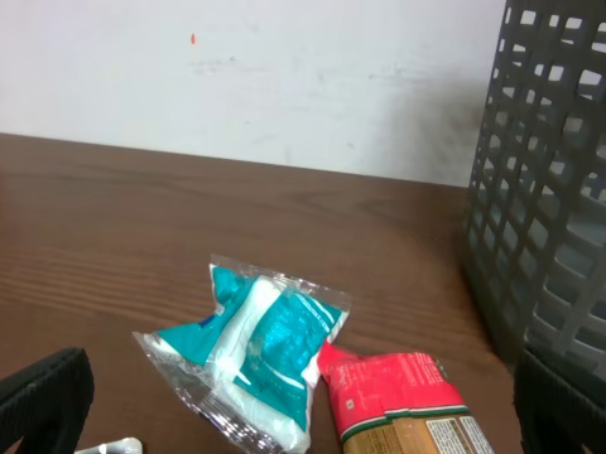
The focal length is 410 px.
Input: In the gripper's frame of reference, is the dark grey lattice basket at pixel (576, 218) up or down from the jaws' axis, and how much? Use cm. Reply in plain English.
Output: It's 2.3 centimeters down.
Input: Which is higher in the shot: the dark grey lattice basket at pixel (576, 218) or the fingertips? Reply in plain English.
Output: The dark grey lattice basket at pixel (576, 218) is higher in the shot.
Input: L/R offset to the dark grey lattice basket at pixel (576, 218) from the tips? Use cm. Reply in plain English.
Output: About 16.2 centimeters to the right, I think.
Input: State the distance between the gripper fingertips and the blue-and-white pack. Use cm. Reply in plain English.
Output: I estimate 14.2 centimeters.
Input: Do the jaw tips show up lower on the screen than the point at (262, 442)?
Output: No.
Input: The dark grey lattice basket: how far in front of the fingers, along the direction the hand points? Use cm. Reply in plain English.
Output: Something like 13.6 centimeters.
